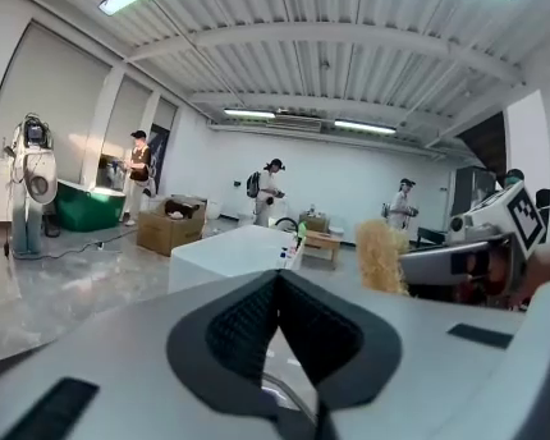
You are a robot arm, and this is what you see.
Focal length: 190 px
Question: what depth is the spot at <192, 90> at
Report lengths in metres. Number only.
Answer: 3.46

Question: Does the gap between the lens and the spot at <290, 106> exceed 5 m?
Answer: no

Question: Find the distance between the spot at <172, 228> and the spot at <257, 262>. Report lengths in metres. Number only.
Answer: 1.42

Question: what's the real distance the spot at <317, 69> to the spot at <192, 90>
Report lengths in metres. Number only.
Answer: 2.88

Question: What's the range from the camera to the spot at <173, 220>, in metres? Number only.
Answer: 2.27

